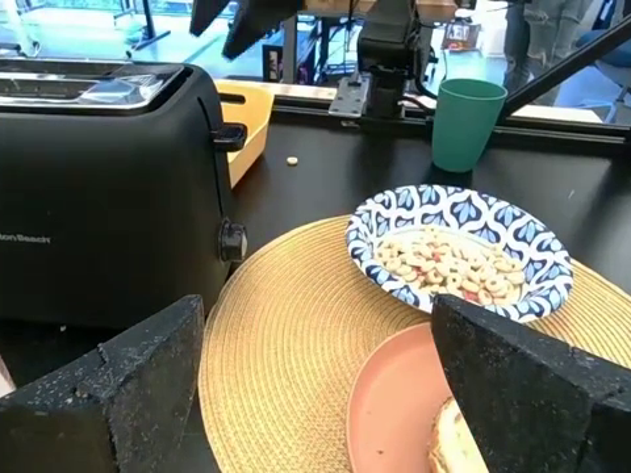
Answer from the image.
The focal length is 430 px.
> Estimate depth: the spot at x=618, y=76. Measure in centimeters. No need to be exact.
Maybe 276cm.
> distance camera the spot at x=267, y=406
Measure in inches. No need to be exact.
It's about 11in away.
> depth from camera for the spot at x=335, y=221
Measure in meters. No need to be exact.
It's about 0.47m away.
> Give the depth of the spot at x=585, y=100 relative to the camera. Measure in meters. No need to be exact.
2.83m.
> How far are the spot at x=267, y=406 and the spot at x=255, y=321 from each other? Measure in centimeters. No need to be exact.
Approximately 8cm.
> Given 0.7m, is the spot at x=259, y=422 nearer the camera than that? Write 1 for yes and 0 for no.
1
